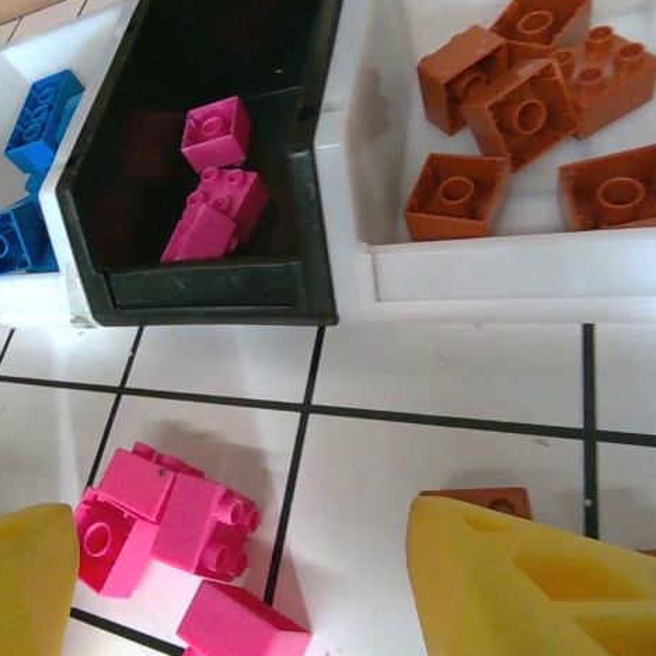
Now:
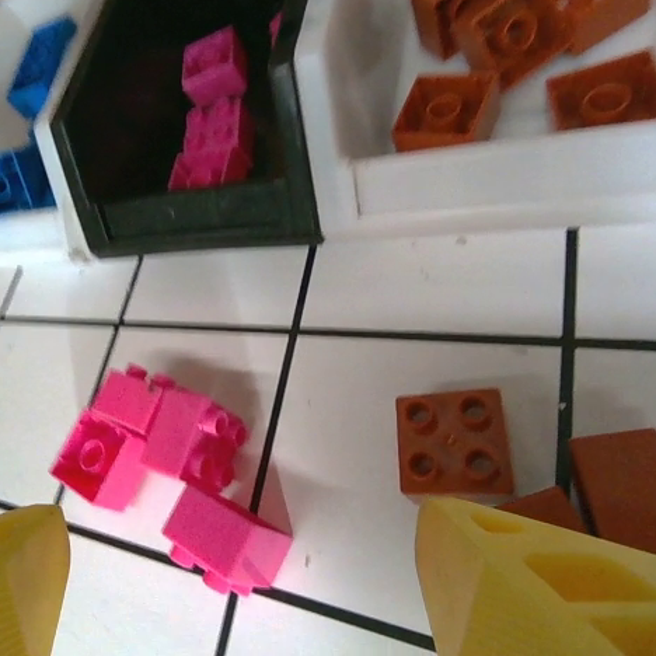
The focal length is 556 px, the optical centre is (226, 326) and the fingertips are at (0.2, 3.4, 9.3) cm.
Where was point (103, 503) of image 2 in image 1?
[109, 592]
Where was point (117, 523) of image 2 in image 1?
[124, 613]
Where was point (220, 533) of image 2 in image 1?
[239, 638]
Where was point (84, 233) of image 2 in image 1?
[88, 300]
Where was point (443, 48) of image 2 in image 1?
[451, 123]
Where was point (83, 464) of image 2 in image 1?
[88, 549]
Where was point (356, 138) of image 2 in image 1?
[371, 216]
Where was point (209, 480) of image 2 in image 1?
[224, 572]
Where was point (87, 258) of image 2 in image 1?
[90, 325]
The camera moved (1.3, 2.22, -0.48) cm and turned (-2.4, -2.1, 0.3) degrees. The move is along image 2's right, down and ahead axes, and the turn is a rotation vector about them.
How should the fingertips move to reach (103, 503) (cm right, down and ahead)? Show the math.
Match in image 1: (109, 592)
Lens distortion: small
With the camera's turn undone = (109, 592) rotated by (2.4, 2.1, -0.3) degrees = (133, 563)
Disparity in y = 563 − 503 = 60 px
Pixels from centre = 563 − 326 = 237 px
Depth = (focal length × move down − pixels from centre × move ahead) ÷ disparity = (556 × 2.22 − 237 × (-0.48)) ÷ 60 = (1234.32 − (-113.76)) ÷ 60 = 1348.08 ÷ 60 = 22.5 cm
Right of the camera = (x − centre x) × depth ÷ focal length = (103 − 226) × 22.5 ÷ 556 = -5.0 cm
Down from the camera = (y − centre y) × depth ÷ focal length = (503 − 326) × 22.5 ÷ 556 = 7.2 cm
Offset = (right, down, depth) − fingertips = (-5.0, 7.2, 22.5) − (0.2, 3.4, 9.3) = (-5.2, 3.8, 13.2) cm
Between the fingers? no
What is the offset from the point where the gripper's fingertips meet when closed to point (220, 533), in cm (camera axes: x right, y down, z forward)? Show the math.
Match in image 1: (239, 638)
Lens distortion: small
With the camera's turn undone = (239, 638) rotated by (2.4, 2.1, -0.3) degrees = (260, 608)
Disparity in y = 608 − 533 = 75 px
Pixels from centre = 608 − 326 = 282 px
Depth = (focal length × move down − pixels from centre × move ahead) ÷ disparity = (556 × 2.22 − 282 × (-0.48)) ÷ 75 = (1234.32 − (-135.36)) ÷ 75 = 1369.68 ÷ 75 = 18.3 cm
Right of the camera = (x − centre x) × depth ÷ focal length = (220 − 226) × 18.3 ÷ 556 = -0.2 cm
Down from the camera = (y − centre y) × depth ÷ focal length = (533 − 326) × 18.3 ÷ 556 = 6.8 cm
Offset = (right, down, depth) − fingertips = (-0.2, 6.8, 18.3) − (0.2, 3.4, 9.3) = (-0.4, 3.4, 9.0) cm
Between the fingers? no
